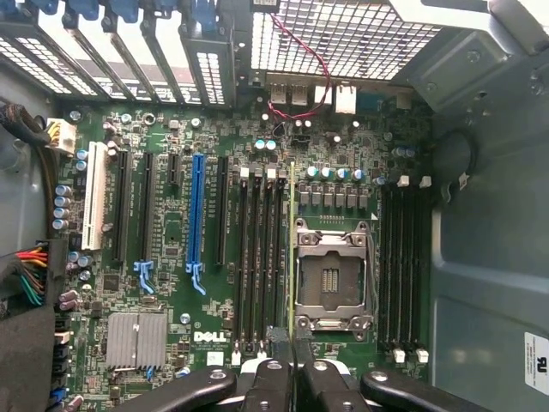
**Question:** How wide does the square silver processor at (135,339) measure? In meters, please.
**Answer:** The estimated width of the square silver processor at (135,339) is 0.045 m.

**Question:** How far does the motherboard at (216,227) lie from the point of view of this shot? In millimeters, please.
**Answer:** The motherboard at (216,227) has a depth from the camera of 286 mm.

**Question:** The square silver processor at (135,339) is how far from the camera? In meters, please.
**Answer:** From where the picture was taken, the square silver processor at (135,339) is about 0.272 m away.

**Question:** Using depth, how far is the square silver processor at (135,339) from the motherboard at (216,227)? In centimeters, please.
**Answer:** The direct distance between the square silver processor at (135,339) and the motherboard at (216,227) works out to 11.1 cm.

